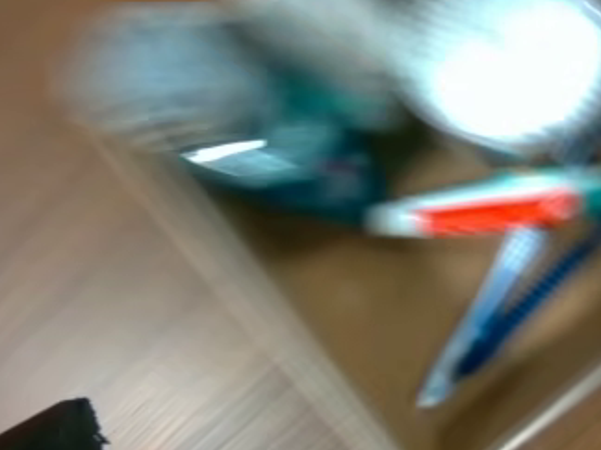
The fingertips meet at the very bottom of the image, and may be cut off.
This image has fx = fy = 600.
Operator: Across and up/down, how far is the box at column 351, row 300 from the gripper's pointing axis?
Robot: left 0.7 inches, down 3.8 inches
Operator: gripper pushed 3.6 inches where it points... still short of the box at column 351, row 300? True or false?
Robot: true
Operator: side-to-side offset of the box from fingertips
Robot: left 0.7 inches
